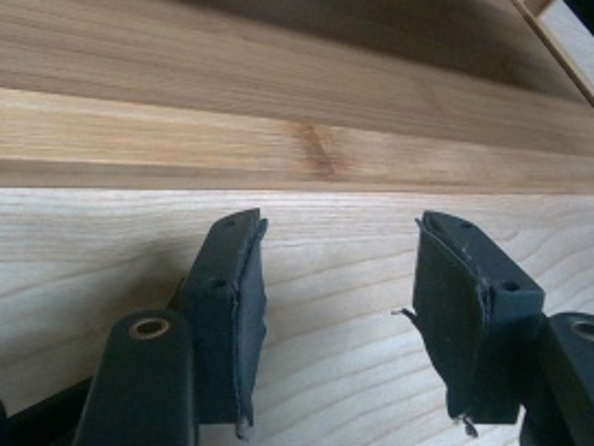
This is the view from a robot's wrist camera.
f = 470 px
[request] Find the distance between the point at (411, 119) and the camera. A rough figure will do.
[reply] around 8 in
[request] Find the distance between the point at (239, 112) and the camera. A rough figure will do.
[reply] around 6 in
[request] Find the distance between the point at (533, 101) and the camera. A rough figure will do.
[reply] around 11 in
